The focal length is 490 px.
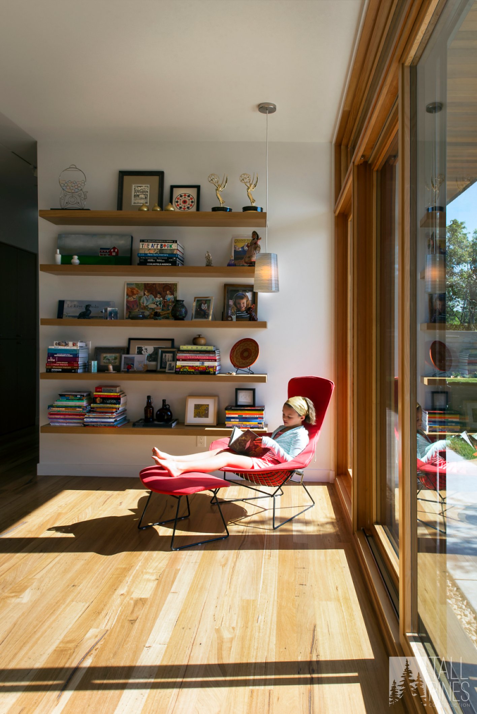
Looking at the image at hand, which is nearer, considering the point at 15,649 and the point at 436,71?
the point at 436,71

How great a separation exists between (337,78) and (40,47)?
74.4 inches

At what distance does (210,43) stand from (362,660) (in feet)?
10.7

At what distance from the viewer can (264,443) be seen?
11.0 ft

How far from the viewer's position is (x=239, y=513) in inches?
139

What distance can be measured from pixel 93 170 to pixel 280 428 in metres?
2.89

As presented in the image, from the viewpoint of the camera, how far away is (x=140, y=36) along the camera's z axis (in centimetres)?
282

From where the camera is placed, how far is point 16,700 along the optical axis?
1.68 metres

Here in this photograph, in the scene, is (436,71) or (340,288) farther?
(340,288)

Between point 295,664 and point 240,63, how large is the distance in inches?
129

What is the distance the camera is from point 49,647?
197 centimetres

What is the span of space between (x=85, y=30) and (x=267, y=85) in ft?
3.99

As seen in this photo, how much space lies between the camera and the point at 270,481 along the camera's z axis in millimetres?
3215

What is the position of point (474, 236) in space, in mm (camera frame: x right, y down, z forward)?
(566, -288, 1163)

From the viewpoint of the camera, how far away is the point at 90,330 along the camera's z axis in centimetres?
451

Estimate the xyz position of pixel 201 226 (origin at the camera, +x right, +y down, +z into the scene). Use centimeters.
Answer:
(-34, -118, 440)

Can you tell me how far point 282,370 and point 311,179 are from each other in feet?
5.67

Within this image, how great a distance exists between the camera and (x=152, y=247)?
167 inches

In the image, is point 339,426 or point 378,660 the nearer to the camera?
point 378,660

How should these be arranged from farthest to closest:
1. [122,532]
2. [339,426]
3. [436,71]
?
[339,426] → [122,532] → [436,71]

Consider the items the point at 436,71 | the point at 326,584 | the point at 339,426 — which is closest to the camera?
the point at 436,71

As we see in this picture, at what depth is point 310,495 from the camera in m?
3.75

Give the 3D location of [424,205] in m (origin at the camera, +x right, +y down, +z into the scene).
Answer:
(0.62, -0.50, 1.62)
